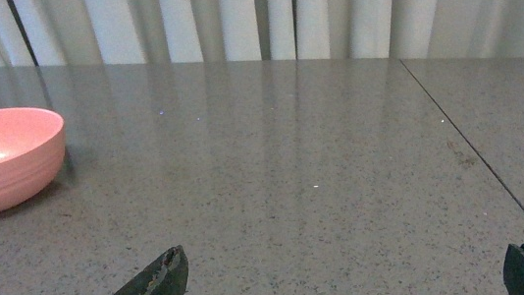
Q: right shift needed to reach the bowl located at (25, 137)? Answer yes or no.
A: No.
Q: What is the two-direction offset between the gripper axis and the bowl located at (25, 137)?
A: Left: 0.281 meters and down: 0.095 meters.
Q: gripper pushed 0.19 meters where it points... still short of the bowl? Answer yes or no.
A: Yes.
